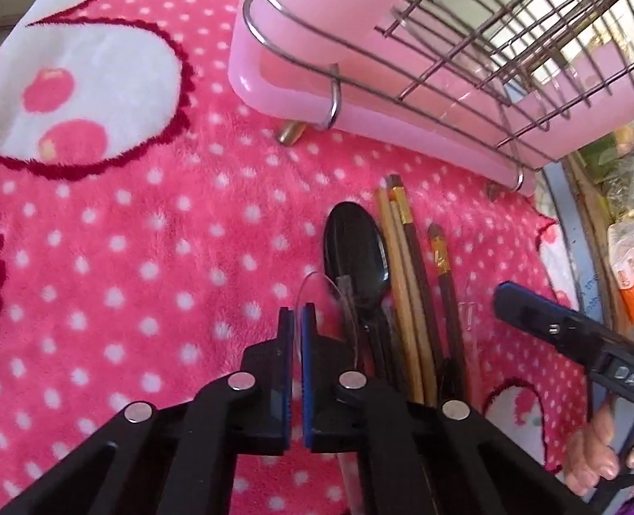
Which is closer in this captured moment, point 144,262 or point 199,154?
point 144,262

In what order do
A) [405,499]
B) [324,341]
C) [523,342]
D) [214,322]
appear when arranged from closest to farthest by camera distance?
[405,499]
[324,341]
[214,322]
[523,342]

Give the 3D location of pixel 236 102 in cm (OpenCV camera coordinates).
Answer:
(-4.2, -8.1, 15.9)

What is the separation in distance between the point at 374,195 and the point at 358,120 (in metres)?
0.045

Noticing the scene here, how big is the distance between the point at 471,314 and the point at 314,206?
12.2cm

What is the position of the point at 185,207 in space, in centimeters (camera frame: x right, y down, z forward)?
(-5.5, -2.0, 13.0)

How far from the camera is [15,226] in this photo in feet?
0.305

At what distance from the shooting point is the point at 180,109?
0.143 m

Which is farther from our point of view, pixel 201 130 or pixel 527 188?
pixel 527 188

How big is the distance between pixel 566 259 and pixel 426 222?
227mm

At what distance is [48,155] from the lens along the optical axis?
0.106 metres

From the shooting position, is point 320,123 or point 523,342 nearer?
point 320,123

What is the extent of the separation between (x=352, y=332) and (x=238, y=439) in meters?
0.083

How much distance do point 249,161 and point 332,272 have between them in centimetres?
6.4

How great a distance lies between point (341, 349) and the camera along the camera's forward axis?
98 millimetres

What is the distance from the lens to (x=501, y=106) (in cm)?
23.6

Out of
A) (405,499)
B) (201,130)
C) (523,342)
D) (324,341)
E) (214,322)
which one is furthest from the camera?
(523,342)

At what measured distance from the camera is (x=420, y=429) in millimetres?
69

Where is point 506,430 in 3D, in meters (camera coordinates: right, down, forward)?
(0.134, 0.124, 0.184)

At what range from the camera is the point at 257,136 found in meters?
0.159

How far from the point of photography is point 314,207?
0.159m

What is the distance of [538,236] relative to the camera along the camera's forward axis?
278 millimetres

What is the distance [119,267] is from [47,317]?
36 mm
